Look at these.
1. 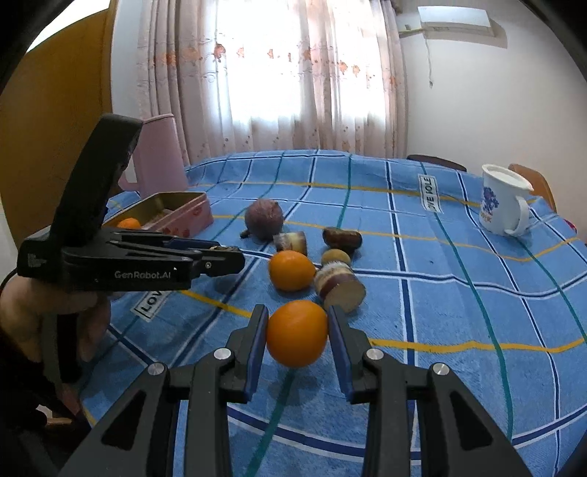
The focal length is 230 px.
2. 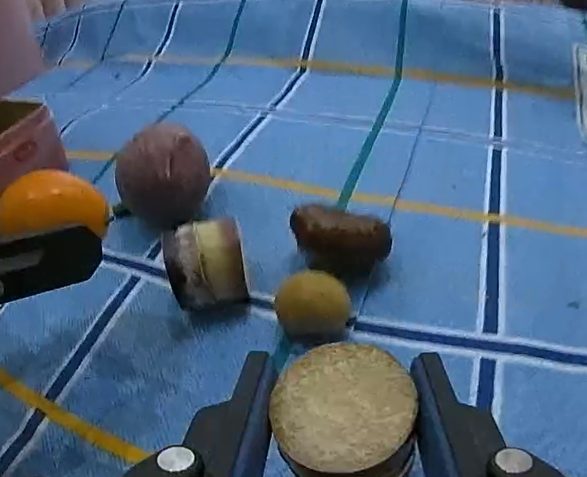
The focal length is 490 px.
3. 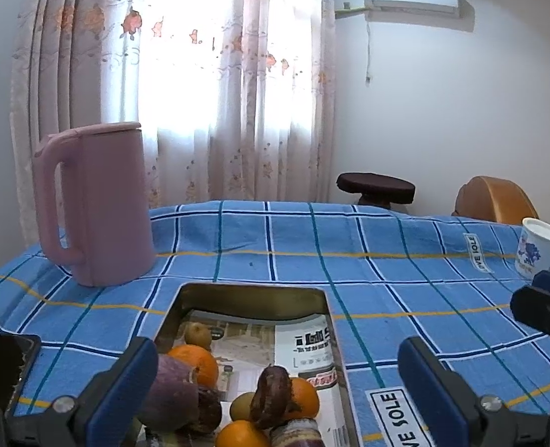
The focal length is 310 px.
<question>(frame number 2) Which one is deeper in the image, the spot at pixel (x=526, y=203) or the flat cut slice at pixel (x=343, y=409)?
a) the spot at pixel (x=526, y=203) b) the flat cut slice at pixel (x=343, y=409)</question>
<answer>a</answer>
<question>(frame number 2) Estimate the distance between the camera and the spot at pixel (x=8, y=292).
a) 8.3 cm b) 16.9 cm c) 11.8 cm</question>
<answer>c</answer>
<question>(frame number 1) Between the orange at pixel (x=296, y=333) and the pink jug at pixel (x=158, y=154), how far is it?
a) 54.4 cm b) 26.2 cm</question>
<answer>a</answer>
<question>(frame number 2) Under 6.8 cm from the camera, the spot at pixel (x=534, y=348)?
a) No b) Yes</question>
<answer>a</answer>
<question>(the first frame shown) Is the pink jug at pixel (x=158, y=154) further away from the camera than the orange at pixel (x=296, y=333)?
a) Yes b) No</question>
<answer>a</answer>
